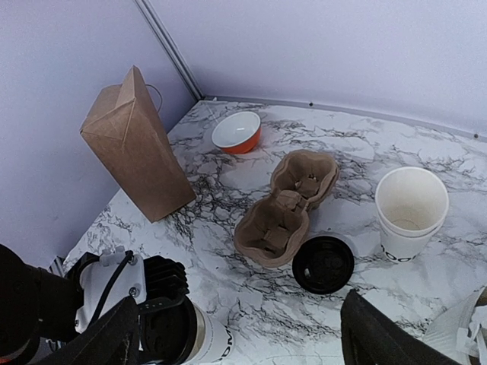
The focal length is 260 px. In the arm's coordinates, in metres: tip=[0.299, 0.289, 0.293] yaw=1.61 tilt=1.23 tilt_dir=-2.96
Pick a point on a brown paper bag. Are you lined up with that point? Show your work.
Brown paper bag: at (122, 129)
Going straight down, the gripper lands at: (318, 354)
Error right in the picture ~ -0.234 m
Error up in the picture ~ 0.326 m
Picture right, in the arm's axes = (cos(yaw), sin(yaw)) = (cos(1.61), sin(1.61)) = (-0.039, 0.999)
Picture up, in the arm's axes = (-sin(yaw), cos(yaw)) = (-0.999, -0.039)
Move = error right * picture right + error up * picture up = -0.234 * (-0.039, 0.999) + 0.326 * (-0.999, -0.039) = (-0.317, -0.246) m
Target = tip + move = (0.299, 0.289) + (-0.317, -0.246) = (-0.018, 0.043) m
Length of the move = sqrt((-0.317)**2 + (-0.246)**2) = 0.401 m
Lined up (within 0.02 m)? 0.401 >= 0.02, so no
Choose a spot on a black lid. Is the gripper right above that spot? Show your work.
Black lid: at (323, 262)
Going straight down, the gripper lands at: (318, 354)
Error right in the picture ~ 0.026 m
Error up in the picture ~ 0.133 m
Picture right, in the arm's axes = (cos(yaw), sin(yaw)) = (cos(1.61), sin(1.61)) = (-0.039, 0.999)
Picture up, in the arm's axes = (-sin(yaw), cos(yaw)) = (-0.999, -0.039)
Move = error right * picture right + error up * picture up = 0.026 * (-0.039, 0.999) + 0.133 * (-0.999, -0.039) = (-0.134, 0.021) m
Target = tip + move = (0.299, 0.289) + (-0.134, 0.021) = (0.165, 0.310) m
Length of the move = sqrt((-0.134)**2 + 0.021**2) = 0.136 m
Lined up (within 0.02 m)? 0.136 >= 0.02, so no
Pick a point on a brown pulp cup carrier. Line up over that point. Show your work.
Brown pulp cup carrier: at (271, 233)
Going straight down, the gripper lands at: (318, 354)
Error right in the picture ~ -0.048 m
Error up in the picture ~ 0.199 m
Picture right, in the arm's axes = (cos(yaw), sin(yaw)) = (cos(1.61), sin(1.61)) = (-0.039, 0.999)
Picture up, in the arm's axes = (-sin(yaw), cos(yaw)) = (-0.999, -0.039)
Move = error right * picture right + error up * picture up = -0.048 * (-0.039, 0.999) + 0.199 * (-0.999, -0.039) = (-0.197, -0.056) m
Target = tip + move = (0.299, 0.289) + (-0.197, -0.056) = (0.102, 0.233) m
Length of the move = sqrt((-0.197)**2 + (-0.056)**2) = 0.205 m
Lined up already (within 0.02 m)? 0.205 >= 0.02, so no
